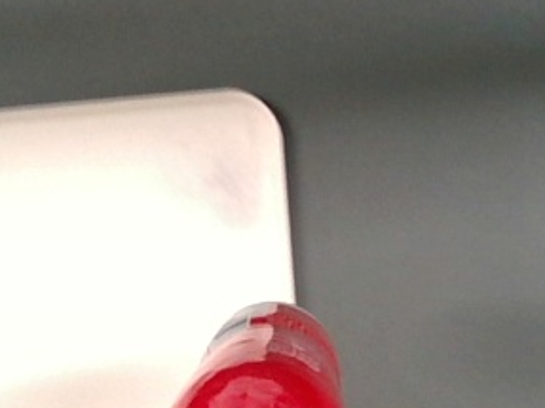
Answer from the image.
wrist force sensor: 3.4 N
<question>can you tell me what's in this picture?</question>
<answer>a blurry close-up of a bright whitish flat thing with a rounded corner on a dark grey surface, with a shiny red rounded object poking in at the bottom.</answer>
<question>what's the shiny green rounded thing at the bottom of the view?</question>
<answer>there's a shiny rounded thing at the bottom, but it's red, not green.</answer>
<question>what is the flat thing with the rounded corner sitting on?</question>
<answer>a plain grey surface</answer>
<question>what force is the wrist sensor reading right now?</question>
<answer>the wrist force sensor reads 3.4 N.</answer>
<question>Estimate how far the tray seen at (x=23, y=285) lies from pixel (x=363, y=4) in the physical scene.</question>
<answer>0.309 m or so.</answer>
